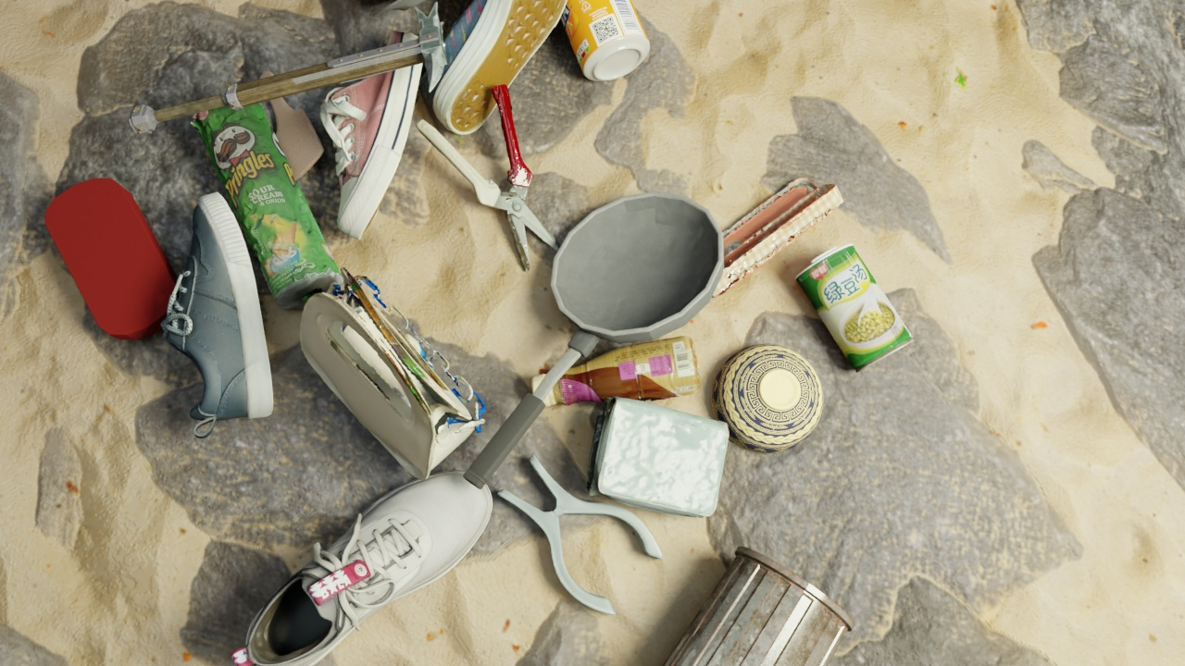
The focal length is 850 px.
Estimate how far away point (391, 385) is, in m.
0.73
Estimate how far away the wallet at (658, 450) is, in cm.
82.8
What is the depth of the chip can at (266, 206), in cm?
87.0
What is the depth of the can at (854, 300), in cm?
87.2
